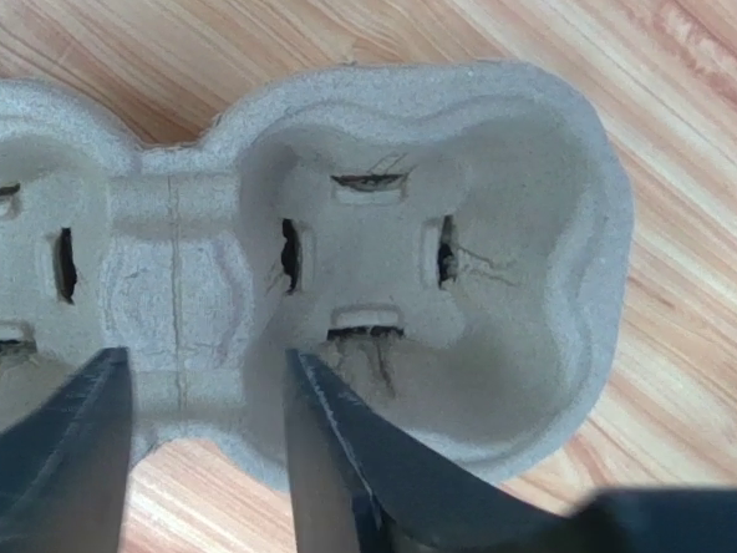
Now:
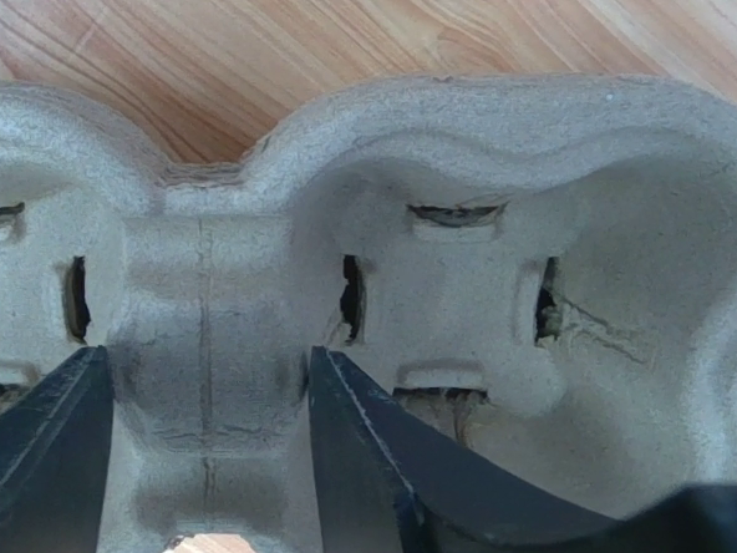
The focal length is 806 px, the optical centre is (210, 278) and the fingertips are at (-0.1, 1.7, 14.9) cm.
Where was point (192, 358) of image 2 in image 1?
[166, 287]
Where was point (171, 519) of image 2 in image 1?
[152, 428]
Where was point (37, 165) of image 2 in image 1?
[41, 137]
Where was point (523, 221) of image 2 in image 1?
[423, 186]
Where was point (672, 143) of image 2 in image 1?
[519, 107]
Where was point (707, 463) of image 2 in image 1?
[568, 359]
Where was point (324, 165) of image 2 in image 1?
[263, 129]
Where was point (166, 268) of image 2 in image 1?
[143, 219]
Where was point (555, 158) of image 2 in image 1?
[435, 121]
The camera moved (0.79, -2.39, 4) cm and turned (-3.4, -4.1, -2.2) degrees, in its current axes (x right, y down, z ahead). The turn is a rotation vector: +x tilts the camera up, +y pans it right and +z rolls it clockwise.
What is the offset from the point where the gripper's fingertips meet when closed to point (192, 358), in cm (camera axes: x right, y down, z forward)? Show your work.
Match in image 1: (166, 287)
Lens distortion: small
Without the rotation = (166, 287) rotated by (3.4, 4.1, 2.2) degrees = (224, 239)
Parallax in y = 239 - 358 = -119 px
Pixels from centre = 239 - 278 = -39 px
Depth = (focal length · move down - pixels from centre · move ahead) / parallax = (806 · (-2.39) - (-39) · 4) / (-119) = (-1926.34 - (-156)) / (-119) = -1770.34 / (-119) = 14.9 cm
Right of the camera = (x - centre x) · depth / focal length = (192 - 210) · 14.9 / 806 = -0.3 cm
Down from the camera = (y - centre y) · depth / focal length = (358 - 278) · 14.9 / 806 = 1.5 cm
Offset = (right, down, depth) - fingertips = (-0.3, 1.5, 14.9) - (-0.1, 1.7, 14.9) = (-0.2, -0.2, 0.0) cm
If I closed now, would that point be between the fingertips? yes
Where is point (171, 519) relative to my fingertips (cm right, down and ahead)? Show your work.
Match in image 1: (152, 428)
Lens distortion: small
Without the rotation = (152, 428) rotated by (3.4, 4.1, 2.2) degrees = (205, 377)
Parallax in y = 377 - 519 = -142 px
Pixels from centre = 377 - 278 = 99 px
Depth = (focal length · move down - pixels from centre · move ahead) / parallax = (806 · (-2.39) - 99 · 4) / (-142) = (-1926.34 - 396) / (-142) = -2322.34 / (-142) = 16.4 cm
Right of the camera = (x - centre x) · depth / focal length = (171 - 210) · 16.4 / 806 = -0.8 cm
Down from the camera = (y - centre y) · depth / focal length = (519 - 278) · 16.4 / 806 = 4.9 cm
Offset = (right, down, depth) - fingertips = (-0.8, 4.9, 16.4) - (-0.1, 1.7, 14.9) = (-0.7, 3.2, 1.5) cm
If I closed now, would that point be between the fingertips? no
